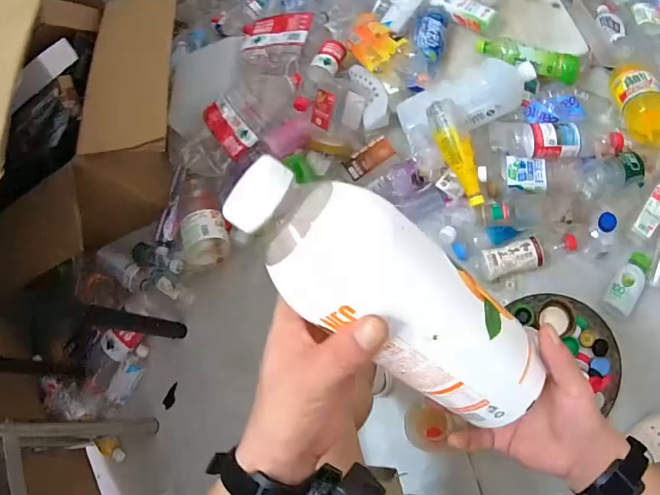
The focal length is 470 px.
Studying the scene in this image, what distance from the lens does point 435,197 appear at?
902 millimetres

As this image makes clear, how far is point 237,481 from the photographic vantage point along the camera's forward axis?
26.5 cm

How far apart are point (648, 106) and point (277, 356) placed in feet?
2.89

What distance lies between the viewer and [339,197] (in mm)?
245

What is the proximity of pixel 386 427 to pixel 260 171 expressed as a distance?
75.3 cm

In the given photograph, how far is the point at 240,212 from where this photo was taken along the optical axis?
0.25 m

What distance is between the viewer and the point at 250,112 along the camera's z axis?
100.3 cm

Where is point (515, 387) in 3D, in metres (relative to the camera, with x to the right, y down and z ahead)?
(0.124, 0.092, 0.290)

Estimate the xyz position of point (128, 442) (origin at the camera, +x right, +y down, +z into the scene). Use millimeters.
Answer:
(-499, 450, 1001)

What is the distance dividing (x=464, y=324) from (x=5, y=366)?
1.24 m

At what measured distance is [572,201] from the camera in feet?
2.56

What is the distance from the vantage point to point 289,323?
280mm

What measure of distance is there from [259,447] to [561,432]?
0.22m

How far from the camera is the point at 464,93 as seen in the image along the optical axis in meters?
0.86

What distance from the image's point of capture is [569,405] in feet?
0.96

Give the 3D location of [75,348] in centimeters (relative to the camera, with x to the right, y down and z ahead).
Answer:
(-63.5, 22.6, 103.2)
